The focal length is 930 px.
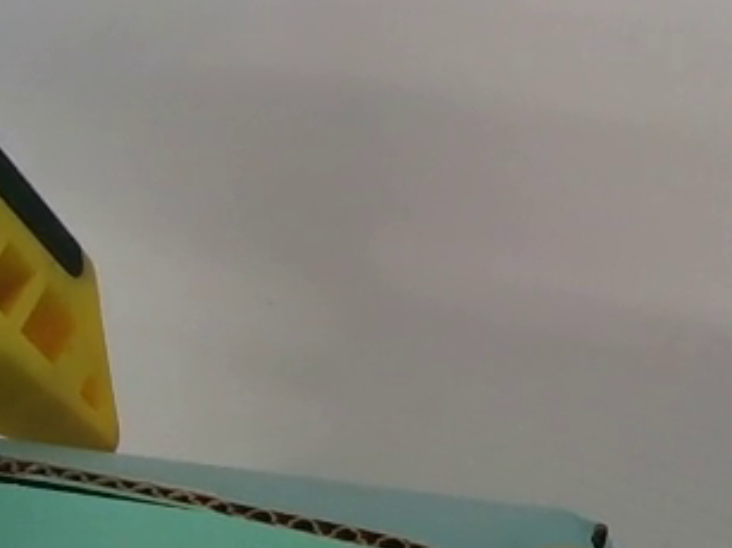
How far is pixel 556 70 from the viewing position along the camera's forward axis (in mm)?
302

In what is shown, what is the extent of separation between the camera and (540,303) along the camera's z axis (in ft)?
0.833

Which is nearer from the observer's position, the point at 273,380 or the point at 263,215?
the point at 273,380

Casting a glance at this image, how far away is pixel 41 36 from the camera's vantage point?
1.456ft

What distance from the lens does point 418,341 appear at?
26.3cm

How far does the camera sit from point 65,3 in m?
0.453

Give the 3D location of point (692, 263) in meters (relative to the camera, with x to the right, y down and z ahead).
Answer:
(0.088, -0.003, 0.241)

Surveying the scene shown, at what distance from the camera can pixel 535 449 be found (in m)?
0.231

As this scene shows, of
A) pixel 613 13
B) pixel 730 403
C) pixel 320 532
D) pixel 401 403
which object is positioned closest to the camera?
pixel 320 532

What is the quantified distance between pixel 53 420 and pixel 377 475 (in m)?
0.108

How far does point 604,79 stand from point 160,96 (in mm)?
180

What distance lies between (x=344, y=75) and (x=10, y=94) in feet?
0.544

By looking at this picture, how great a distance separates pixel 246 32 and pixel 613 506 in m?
0.250

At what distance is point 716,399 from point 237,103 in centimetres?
21.5

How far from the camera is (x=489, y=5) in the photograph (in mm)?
335

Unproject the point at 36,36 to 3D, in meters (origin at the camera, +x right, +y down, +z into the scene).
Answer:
(-0.148, -0.108, 0.446)

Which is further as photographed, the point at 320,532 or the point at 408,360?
the point at 408,360

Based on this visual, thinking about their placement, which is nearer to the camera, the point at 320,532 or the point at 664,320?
the point at 320,532

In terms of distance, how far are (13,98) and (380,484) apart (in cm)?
26.9

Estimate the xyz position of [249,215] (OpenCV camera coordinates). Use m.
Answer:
(-0.038, -0.020, 0.321)

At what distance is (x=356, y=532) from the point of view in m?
0.116

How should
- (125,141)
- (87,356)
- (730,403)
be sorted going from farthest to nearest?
(125,141) > (730,403) > (87,356)

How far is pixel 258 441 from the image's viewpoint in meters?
0.266
